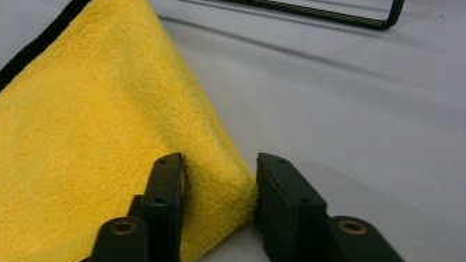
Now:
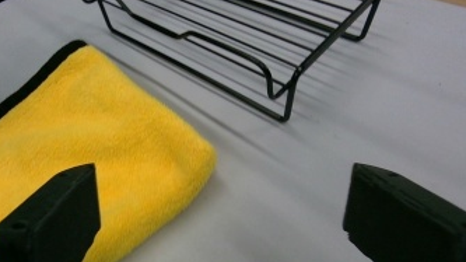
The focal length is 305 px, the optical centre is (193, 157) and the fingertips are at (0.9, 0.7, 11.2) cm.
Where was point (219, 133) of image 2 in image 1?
[293, 64]
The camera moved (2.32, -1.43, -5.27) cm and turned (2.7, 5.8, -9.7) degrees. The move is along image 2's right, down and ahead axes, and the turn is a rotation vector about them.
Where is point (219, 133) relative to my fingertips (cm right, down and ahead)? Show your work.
Same point in image 1: (293, 64)
Lens distortion: small
Corrected for the turn = (293, 64) rotated by (-2.7, -5.8, 9.7) degrees = (271, 97)
Disparity in x = 271 - 219 = 52 px
Pixels from centre = 271 - 193 = 78 px
Depth = (focal length × move right - pixels from centre × move ahead) / disparity = (305 × 2.32 - 78 × (-5.27)) / 52 = (707.6 - (-411.06)) / 52 = 1118.66 / 52 = 21.5 cm
Right of the camera = (x - centre x) × depth / focal length = (219 - 193) × 21.5 / 305 = 1.8 cm
Down from the camera = (y - centre y) × depth / focal length = (133 - 157) × 21.5 / 305 = -1.7 cm
Offset = (right, down, depth) - fingertips = (1.8, -1.7, 21.5) - (0.9, 0.7, 11.2) = (0.9, -2.4, 10.3) cm
Between the fingers? no
